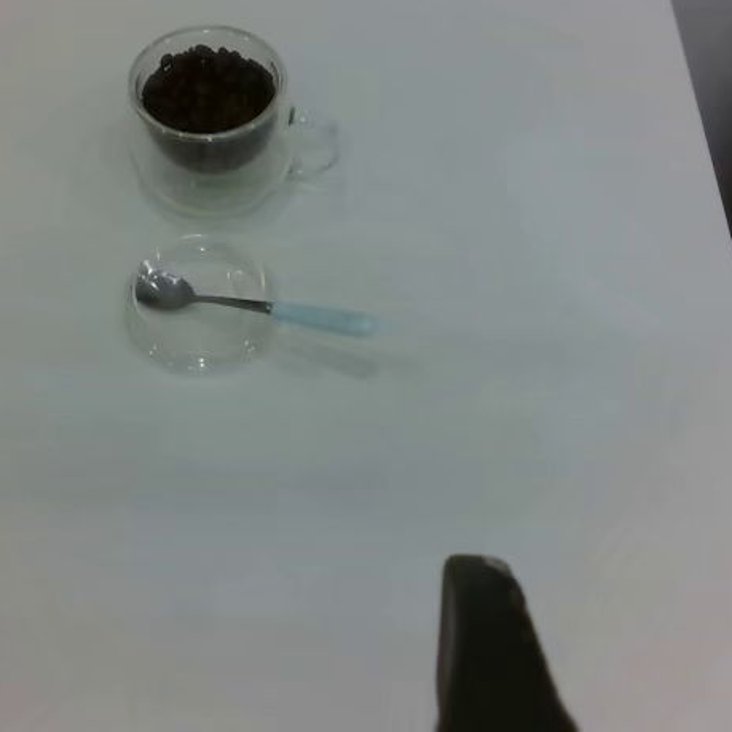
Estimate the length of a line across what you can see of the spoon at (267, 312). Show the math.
Physical span ≈ 13.2 cm
Opposite edges: (137, 281), (363, 336)
Apparent span = sqrt((363 - 137)^2 + (336 - 281)^2) = 233 px
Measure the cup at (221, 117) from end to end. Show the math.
Physical span ≈ 10.8 cm
Opposite edges: (178, 31), (263, 200)
Apparent span = sqrt((263 - 178)^2 + (200 - 31)^2) = 189 px
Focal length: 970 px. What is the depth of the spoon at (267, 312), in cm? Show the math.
Distance from the camera = focal length * physical span / apparent span = 970 * 13.2 / 233 = 55.0 cm
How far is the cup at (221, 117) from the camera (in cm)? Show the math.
Distance from the camera = focal length * physical span / apparent span = 970 * 10.8 / 189 = 55.4 cm
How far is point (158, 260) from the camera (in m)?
0.56
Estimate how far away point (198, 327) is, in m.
0.54
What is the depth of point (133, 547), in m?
0.48
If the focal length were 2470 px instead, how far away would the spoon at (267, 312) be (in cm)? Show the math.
Distance from the camera = focal length * physical span / apparent span = 2470 * 13.2 / 233 = 139.9 cm
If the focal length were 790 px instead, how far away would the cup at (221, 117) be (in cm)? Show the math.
Distance from the camera = focal length * physical span / apparent span = 790 * 10.8 / 189 = 45.1 cm
